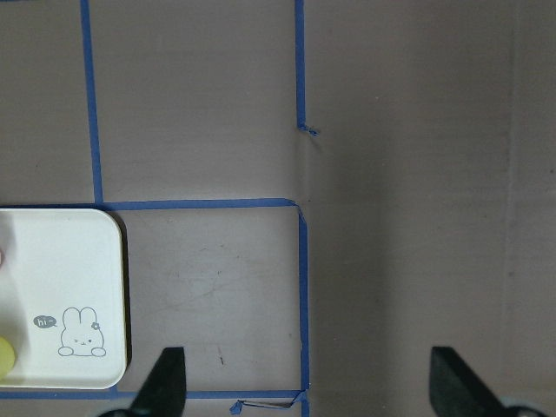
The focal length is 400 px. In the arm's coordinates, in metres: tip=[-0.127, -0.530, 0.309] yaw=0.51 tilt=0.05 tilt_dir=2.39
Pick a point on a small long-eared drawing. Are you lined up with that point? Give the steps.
Small long-eared drawing: pixel (82, 338)
Spot straight below the gripper: (296, 240)
Gap right in the image ≈ -0.265 m
Gap up in the image ≈ -0.116 m
Image right, in the arm's axes = (cos(yaw), sin(yaw)) = (cos(0.51), sin(0.51)) = (0.873, 0.488)
Image up, in the arm's axes = (-sin(yaw), cos(yaw)) = (-0.488, 0.873)
Move = gap right × image right + gap up × image up = -0.265 × (0.873, 0.488) + (-0.116) × (-0.488, 0.873) = (-0.175, -0.231) m
Target = tip + move = (-0.127, -0.530) + (-0.175, -0.231) = (-0.302, -0.761) m
Length of the move = √((-0.175)² + (-0.231)²) = 0.290 m
Lined up (within 0.02 m)? 0.290 ≥ 0.02, so no
